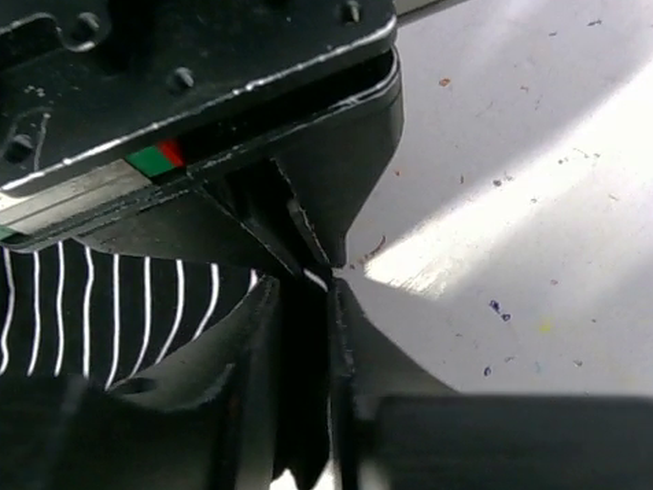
So how far away from us is the surface at column 342, row 161 in this picture? Answer in a sentence. -> The estimated depth of the surface at column 342, row 161 from the camera is 8.6 centimeters.
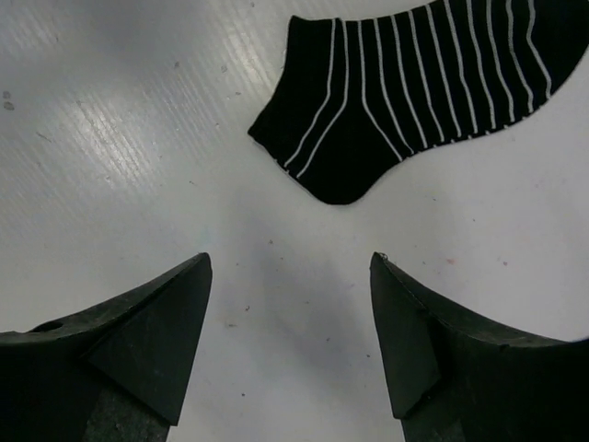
So how far away from us is the surface at column 155, row 75 in this picture? Answer in a sentence. -> The estimated depth of the surface at column 155, row 75 from the camera is 18.6 centimeters.
